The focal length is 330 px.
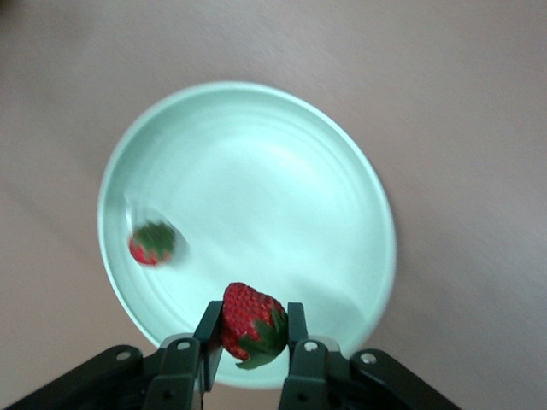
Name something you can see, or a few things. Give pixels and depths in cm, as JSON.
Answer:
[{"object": "pale green plate", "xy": [341, 154], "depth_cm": 19.7}, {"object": "strawberry", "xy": [253, 324], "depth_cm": 13.8}]

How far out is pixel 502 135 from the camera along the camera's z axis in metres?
0.188

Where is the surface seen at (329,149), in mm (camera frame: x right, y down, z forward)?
(32, -36, 201)

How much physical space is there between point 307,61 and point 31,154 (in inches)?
9.24

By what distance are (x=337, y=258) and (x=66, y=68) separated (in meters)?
0.244

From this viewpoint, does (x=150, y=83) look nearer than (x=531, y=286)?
No

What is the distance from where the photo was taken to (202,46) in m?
0.220

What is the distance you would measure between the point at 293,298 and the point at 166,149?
0.136 meters

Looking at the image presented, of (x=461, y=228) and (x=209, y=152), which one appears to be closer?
(x=461, y=228)

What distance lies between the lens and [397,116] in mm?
199

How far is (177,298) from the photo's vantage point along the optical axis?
252mm

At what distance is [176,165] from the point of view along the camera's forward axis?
0.233 m

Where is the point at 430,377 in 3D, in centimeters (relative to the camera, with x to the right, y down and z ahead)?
(10.5, 11.5, 22.3)

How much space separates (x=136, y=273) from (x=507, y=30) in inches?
11.07

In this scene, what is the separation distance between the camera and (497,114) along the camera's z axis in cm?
18.7

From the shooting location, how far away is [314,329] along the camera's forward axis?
22.6cm

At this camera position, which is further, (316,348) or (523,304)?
(523,304)

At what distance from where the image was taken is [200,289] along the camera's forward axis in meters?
0.248
